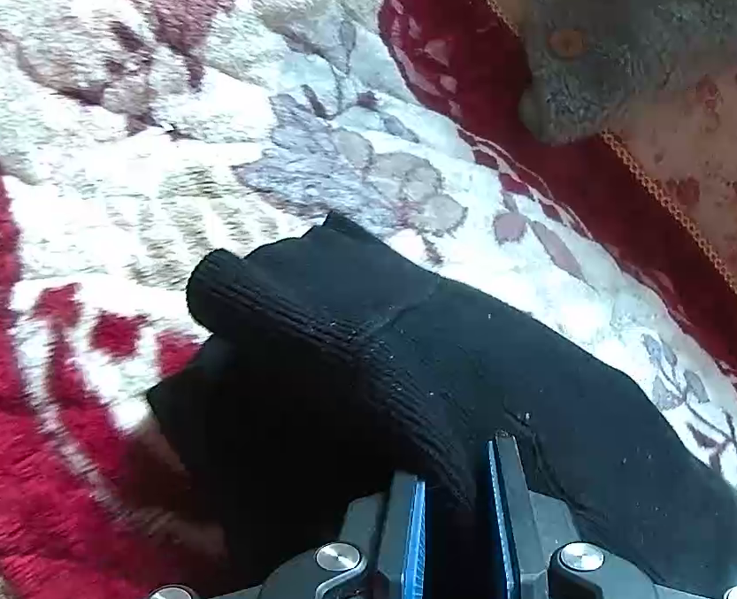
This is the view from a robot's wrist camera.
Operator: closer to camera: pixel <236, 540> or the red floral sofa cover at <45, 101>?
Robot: pixel <236, 540>
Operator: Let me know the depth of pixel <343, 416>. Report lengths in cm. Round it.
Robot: 12
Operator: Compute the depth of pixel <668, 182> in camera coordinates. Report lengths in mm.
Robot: 423
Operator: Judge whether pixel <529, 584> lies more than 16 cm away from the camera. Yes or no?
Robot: no
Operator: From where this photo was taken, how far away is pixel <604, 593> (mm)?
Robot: 68
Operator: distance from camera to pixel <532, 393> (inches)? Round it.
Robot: 6
